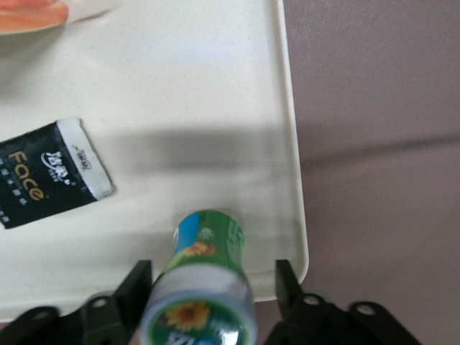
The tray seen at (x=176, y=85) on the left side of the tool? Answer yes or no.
Yes
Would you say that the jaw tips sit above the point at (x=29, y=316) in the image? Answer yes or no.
Yes
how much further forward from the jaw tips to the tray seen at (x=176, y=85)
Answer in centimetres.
3.3 centimetres
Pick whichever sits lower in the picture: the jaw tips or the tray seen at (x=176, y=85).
The jaw tips
